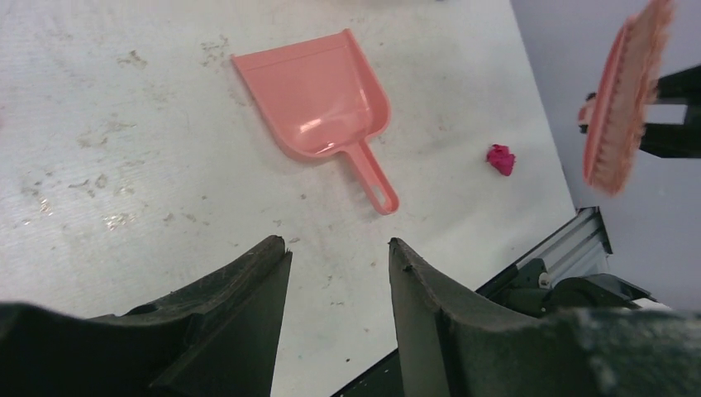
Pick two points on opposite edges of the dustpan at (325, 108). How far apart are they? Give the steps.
Physical size ≈ 20.1 cm
Edges: (291, 45), (383, 214)
Size in the image = √((383 - 291)² + (214 - 45)²) = 192 px
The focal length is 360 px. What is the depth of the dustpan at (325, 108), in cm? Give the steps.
Distance = focal length × physical size / size in the image = 360 × 20.1 / 192 = 37.7 cm
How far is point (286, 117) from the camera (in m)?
0.359
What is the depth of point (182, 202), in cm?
30.2
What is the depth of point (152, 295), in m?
0.283
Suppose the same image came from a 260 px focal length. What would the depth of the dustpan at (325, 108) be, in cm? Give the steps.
Distance = focal length × physical size / size in the image = 260 × 20.1 / 192 = 27.2 cm
